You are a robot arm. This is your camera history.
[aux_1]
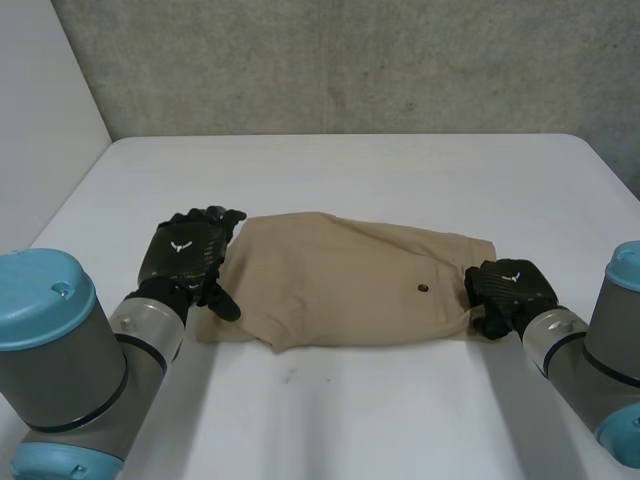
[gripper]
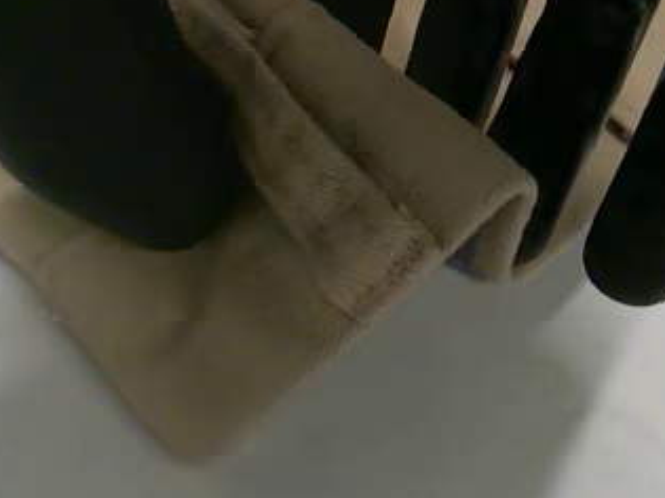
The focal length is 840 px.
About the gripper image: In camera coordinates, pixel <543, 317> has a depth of 7 in.
